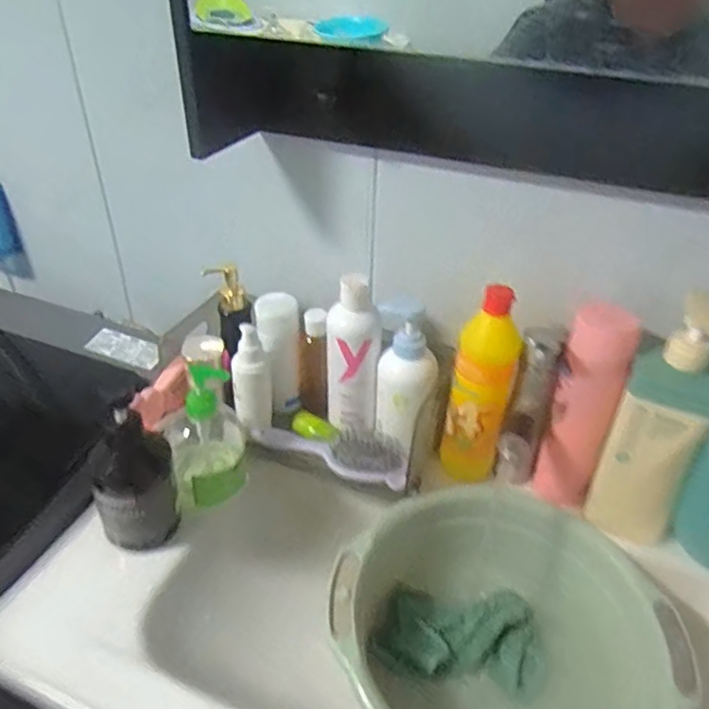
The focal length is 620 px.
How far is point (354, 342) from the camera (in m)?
0.658
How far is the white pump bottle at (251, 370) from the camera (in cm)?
69.2
